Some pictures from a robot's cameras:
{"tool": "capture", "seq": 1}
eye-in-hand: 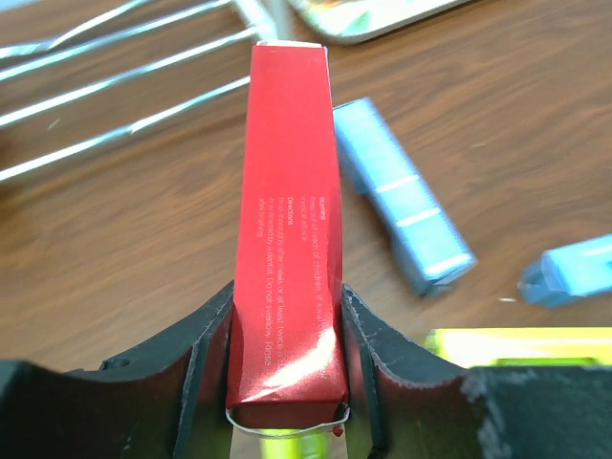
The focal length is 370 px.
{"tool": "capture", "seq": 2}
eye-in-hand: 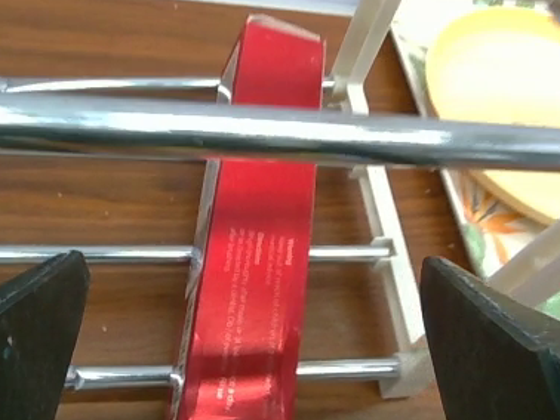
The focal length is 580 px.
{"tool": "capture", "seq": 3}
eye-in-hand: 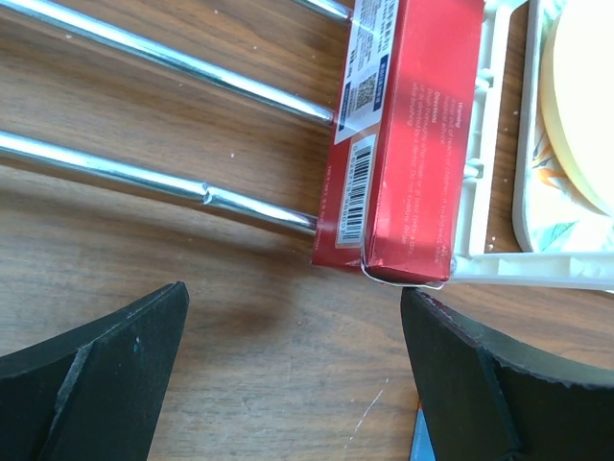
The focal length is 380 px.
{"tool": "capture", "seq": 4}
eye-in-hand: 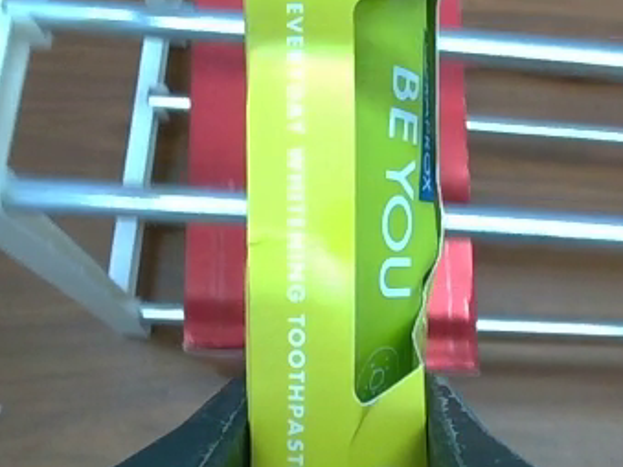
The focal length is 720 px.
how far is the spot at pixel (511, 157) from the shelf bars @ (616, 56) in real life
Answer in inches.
7.8
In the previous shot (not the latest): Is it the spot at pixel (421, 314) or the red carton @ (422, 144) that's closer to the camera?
spot at pixel (421, 314)
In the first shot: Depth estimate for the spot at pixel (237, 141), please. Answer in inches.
13.3
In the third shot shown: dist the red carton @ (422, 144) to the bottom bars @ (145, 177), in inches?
4.6
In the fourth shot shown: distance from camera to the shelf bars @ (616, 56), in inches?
8.5
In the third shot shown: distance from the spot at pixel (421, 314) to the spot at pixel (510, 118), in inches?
8.7
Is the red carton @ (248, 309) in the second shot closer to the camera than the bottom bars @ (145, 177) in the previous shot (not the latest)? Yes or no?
No
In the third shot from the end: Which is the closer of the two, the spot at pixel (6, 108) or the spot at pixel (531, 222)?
spot at pixel (6, 108)
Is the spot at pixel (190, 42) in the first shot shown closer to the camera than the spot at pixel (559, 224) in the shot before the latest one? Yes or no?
No
